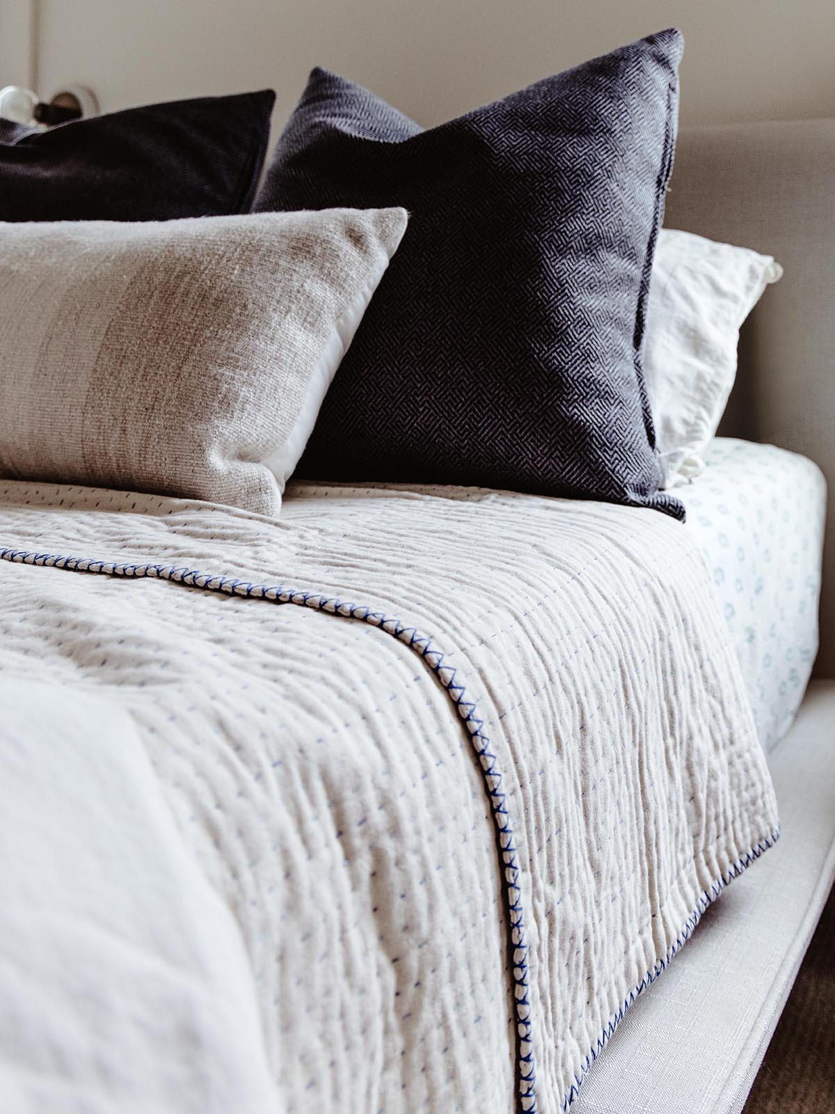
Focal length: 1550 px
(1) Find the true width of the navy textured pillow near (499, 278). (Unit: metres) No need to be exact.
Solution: 0.4m
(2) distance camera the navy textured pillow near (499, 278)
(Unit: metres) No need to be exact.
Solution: 1.7m
